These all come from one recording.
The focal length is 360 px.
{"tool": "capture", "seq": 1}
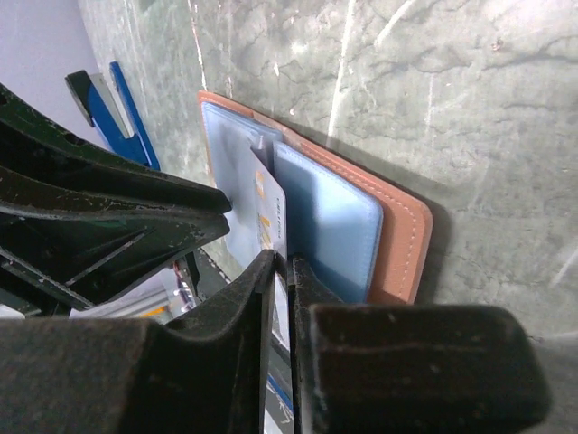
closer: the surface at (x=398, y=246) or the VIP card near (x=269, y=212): the surface at (x=398, y=246)
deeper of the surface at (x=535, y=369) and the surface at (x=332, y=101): the surface at (x=332, y=101)
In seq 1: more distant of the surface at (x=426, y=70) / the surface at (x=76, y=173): the surface at (x=76, y=173)
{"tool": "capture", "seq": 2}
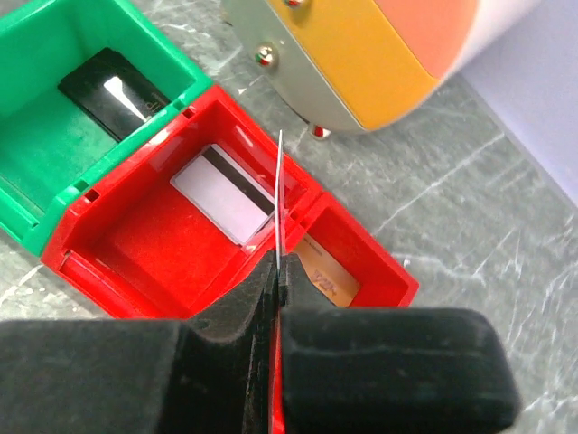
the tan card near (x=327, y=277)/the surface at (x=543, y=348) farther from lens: the surface at (x=543, y=348)
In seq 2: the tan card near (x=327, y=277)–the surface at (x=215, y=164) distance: 15.6 cm
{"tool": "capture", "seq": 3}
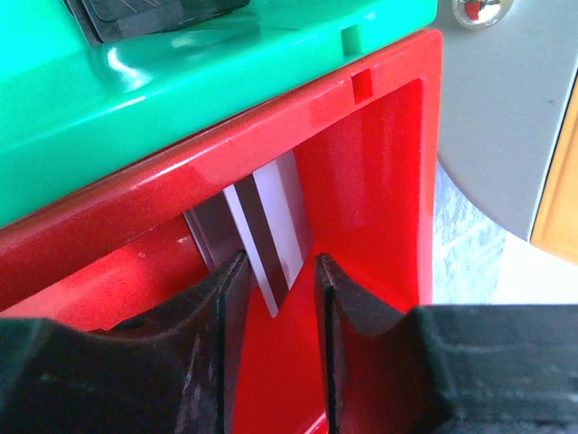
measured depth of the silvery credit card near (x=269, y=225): 16.2 cm
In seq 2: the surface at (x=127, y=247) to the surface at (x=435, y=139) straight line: 37.2 cm
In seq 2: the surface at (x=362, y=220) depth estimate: 39.1 cm
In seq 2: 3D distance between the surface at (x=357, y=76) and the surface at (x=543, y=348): 42.5 cm
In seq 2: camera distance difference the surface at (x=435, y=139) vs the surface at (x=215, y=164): 11.3 cm
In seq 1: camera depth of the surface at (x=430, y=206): 9.6 cm
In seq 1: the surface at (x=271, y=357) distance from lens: 26.1 cm
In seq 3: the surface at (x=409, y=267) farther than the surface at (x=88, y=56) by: 5.5 cm
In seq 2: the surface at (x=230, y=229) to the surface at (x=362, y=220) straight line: 14.7 cm
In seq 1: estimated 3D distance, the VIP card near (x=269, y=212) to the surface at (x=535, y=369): 12.2 cm
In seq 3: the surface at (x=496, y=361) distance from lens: 3.1 cm
